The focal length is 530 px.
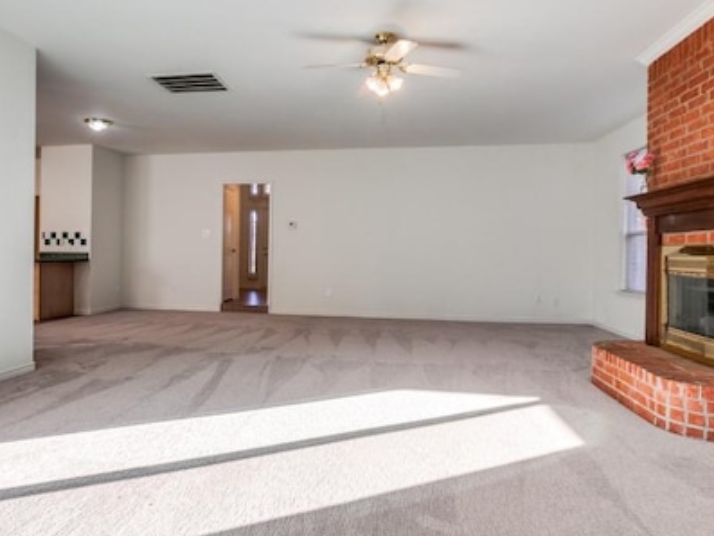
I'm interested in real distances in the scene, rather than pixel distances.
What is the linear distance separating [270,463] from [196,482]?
1.22 ft

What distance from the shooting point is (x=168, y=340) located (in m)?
5.56

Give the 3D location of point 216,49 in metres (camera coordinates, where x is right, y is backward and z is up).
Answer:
(-1.12, -4.05, 1.72)

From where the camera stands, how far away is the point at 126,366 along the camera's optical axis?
4318 millimetres

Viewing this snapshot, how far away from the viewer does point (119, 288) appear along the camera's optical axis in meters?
8.40

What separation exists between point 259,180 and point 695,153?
585 cm

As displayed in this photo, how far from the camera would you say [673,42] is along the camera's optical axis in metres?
4.04

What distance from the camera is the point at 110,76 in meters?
4.60

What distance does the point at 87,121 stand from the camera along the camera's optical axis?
6212mm

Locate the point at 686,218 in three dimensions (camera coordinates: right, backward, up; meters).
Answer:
(2.17, -3.81, 0.34)

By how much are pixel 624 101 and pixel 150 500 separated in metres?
5.74

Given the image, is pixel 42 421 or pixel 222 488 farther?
pixel 42 421

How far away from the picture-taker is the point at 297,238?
8.23 metres

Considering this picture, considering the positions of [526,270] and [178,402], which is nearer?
[178,402]

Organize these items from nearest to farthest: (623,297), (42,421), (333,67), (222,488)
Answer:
1. (222,488)
2. (42,421)
3. (333,67)
4. (623,297)

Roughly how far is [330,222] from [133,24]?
4.87 meters

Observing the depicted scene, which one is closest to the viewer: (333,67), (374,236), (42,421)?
(42,421)

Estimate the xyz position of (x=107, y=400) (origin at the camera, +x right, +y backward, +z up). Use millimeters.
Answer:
(-1635, -3333, -860)

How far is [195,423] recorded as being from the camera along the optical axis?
2.97m

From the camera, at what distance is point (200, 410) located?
321 cm

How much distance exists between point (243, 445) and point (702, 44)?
3827 millimetres

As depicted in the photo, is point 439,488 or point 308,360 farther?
point 308,360

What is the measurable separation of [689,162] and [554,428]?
2.13 meters
